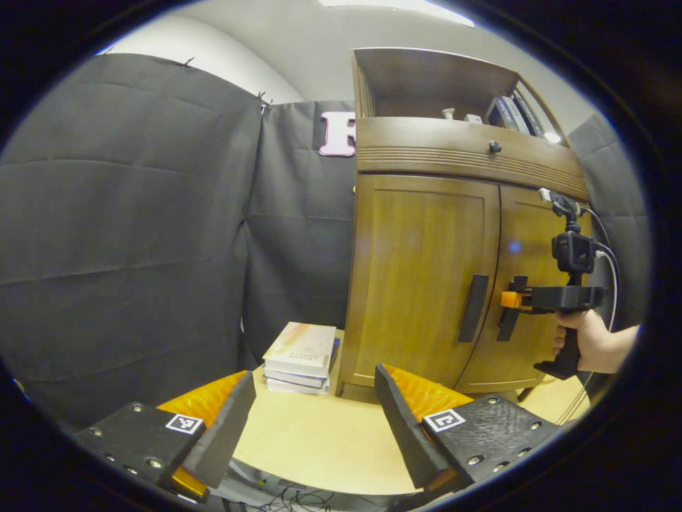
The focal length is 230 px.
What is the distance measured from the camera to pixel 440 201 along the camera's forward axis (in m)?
0.416

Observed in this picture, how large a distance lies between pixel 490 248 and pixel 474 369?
32.7cm

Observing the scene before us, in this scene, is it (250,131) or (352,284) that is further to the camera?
(250,131)

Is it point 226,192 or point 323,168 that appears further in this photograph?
point 323,168

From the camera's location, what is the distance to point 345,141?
3.449 ft

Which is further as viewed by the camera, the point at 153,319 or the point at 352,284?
the point at 153,319

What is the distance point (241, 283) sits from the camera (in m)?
0.965

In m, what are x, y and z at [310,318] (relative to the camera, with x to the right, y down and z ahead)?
(-0.147, 0.358, 1.098)

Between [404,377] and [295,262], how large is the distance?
980 millimetres

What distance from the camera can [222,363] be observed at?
2.739 feet

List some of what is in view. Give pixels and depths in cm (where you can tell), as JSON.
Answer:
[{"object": "worktop", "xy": [312, 441]}, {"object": "cabinet", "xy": [425, 212], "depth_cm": 42.6}]

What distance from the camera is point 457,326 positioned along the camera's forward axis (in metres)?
0.427

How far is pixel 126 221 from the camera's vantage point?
0.495 metres

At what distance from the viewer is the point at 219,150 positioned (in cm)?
82.4

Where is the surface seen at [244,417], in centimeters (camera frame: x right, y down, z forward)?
(-5.7, 11.8, 10.0)

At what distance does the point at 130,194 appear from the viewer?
0.493 meters

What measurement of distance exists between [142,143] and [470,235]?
1075 mm

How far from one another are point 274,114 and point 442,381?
5.170ft
